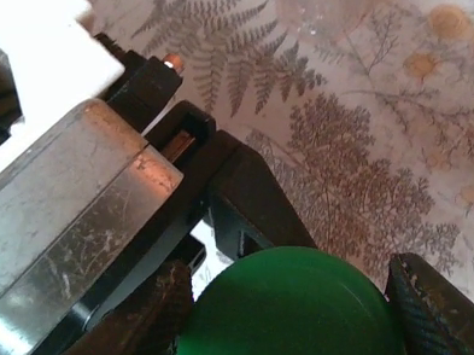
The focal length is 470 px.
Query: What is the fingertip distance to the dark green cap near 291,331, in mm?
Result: 17
